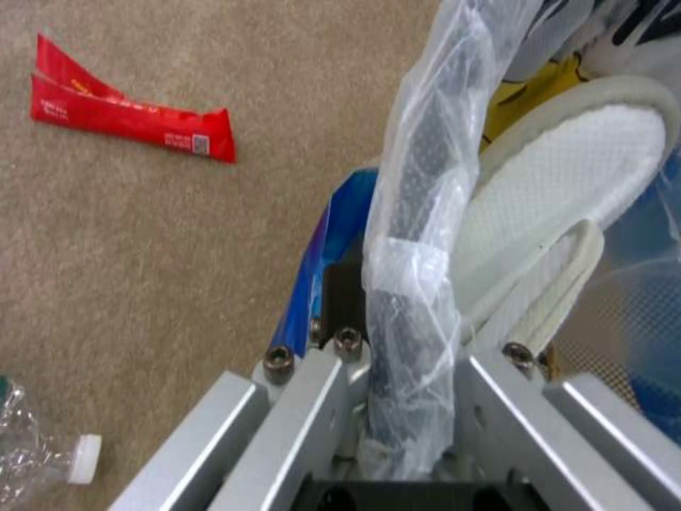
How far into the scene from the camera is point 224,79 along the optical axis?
0.481 m

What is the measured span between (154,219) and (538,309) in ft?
1.321

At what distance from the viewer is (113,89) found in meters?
0.427

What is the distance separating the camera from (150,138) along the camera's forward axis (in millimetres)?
415

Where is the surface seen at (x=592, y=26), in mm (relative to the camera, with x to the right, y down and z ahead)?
(102, -71, 140)

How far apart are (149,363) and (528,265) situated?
36.1 cm

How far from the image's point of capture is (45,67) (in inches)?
15.16

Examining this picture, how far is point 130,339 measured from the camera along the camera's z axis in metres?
0.363

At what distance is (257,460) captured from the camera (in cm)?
6.3

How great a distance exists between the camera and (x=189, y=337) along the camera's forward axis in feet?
1.234

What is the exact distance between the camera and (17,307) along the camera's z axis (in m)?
0.348

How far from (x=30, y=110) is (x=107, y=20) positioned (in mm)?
139

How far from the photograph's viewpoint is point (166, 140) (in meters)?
0.417

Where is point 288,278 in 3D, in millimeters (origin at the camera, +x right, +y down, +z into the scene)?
(-63, 18, 419)

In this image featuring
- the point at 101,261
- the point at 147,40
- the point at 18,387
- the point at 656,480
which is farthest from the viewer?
the point at 147,40

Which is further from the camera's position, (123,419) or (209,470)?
(123,419)

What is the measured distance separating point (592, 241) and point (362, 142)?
1.271 ft

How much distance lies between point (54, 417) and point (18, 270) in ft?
0.412

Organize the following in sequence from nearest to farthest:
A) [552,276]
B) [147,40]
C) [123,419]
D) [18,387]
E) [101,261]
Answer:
1. [552,276]
2. [18,387]
3. [123,419]
4. [101,261]
5. [147,40]

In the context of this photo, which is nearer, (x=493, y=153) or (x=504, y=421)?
(x=504, y=421)

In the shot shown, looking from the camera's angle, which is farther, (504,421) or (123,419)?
(123,419)

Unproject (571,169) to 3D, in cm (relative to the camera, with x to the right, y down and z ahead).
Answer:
(10.0, -2.9, 14.9)

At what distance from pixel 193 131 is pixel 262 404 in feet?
1.304
